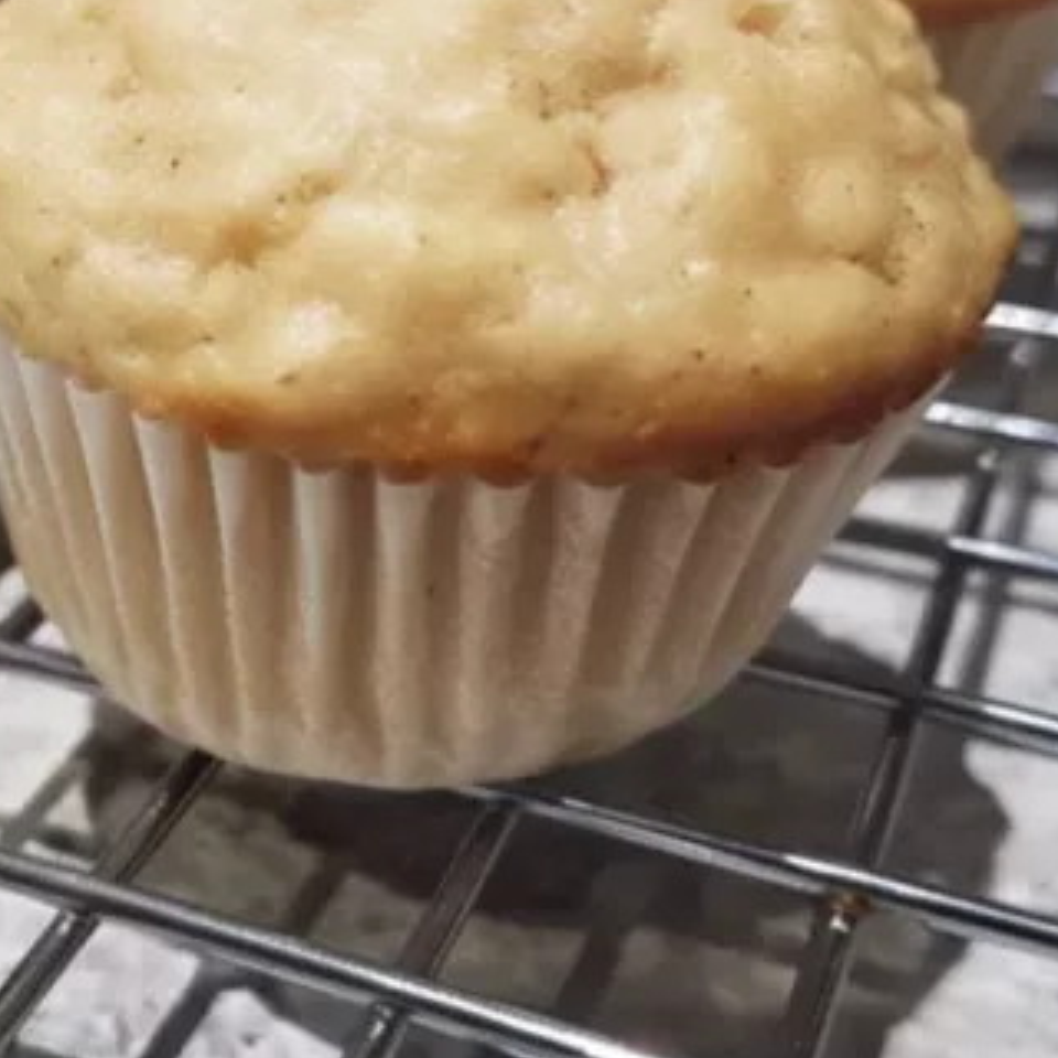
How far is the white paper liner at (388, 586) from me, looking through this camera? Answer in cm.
23.2

